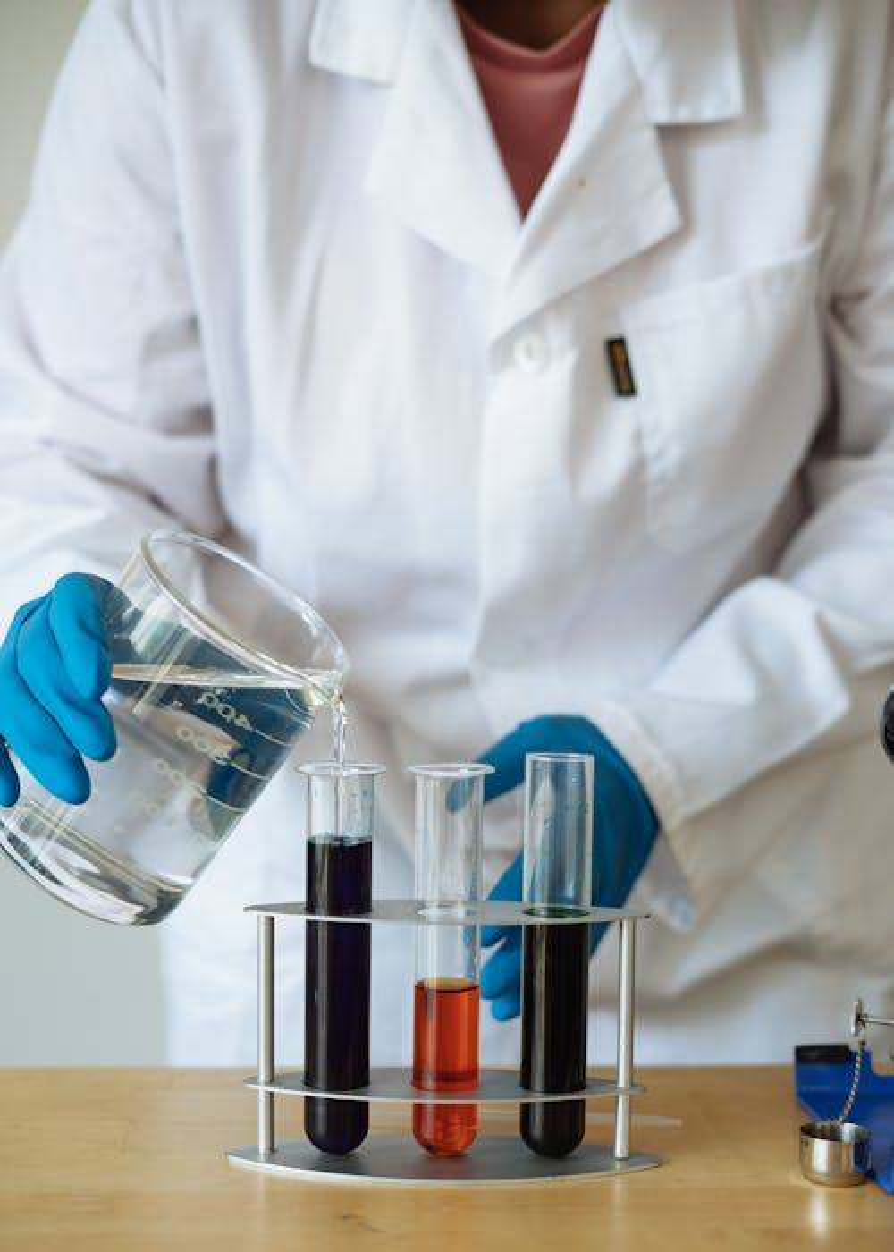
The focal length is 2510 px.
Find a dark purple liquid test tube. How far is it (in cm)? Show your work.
Location: (338, 955)
Edge pixels: (335, 1152), (345, 766)
Apparent span = √((345 − 335)² + (1152 − 766)²) = 386 px
True span ≈ 14.5 cm
Distance from the camera = focal length × true span / apparent span = 2510 × 14.5 / 386 = 94.3 cm
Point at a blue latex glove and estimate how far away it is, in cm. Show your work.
Location: (610, 837)
Edge pixels: (510, 1016), (599, 730)
Apparent span = √((599 − 510)² + (1016 − 730)²) = 300 px
True span ≈ 13.3 cm
Distance from the camera = focal length × true span / apparent span = 2510 × 13.3 / 300 = 111.3 cm
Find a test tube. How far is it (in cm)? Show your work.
Location: (447, 950)
Edge pixels: (444, 1154), (451, 764)
Apparent span = √((451 − 444)² + (1154 − 764)²) = 390 px
True span ≈ 14.7 cm
Distance from the camera = focal length × true span / apparent span = 2510 × 14.7 / 390 = 94.6 cm
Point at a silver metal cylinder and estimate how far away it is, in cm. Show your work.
Location: (624, 1034)
Edge pixels: (621, 1159), (628, 918)
Apparent span = √((628 − 621)² + (1159 − 918)²) = 241 px
True span ≈ 9.2 cm
Distance from the camera = focal length × true span / apparent span = 2510 × 9.2 / 241 = 95.8 cm
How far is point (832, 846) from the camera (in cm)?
122.4
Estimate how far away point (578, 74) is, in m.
1.230
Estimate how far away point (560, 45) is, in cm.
122.3
